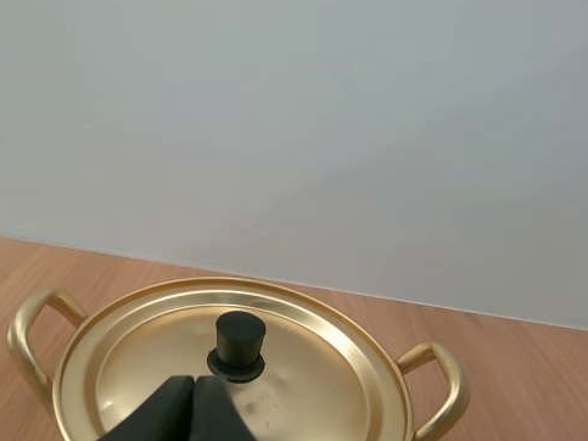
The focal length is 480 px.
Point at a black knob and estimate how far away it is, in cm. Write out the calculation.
Position in the image: (235, 358)
Edges: (234, 382), (239, 311)
Apparent size = √((239 - 234)² + (382 - 311)²) = 71 px
Physical size ≈ 3.3 cm
Depth = focal length × physical size / apparent size = 480 × 3.3 / 71 = 22.3 cm
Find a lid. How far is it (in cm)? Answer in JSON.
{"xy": [322, 398], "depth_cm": 22.1}
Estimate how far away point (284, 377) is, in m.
0.229
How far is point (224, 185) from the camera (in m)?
0.402
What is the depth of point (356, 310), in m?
0.421
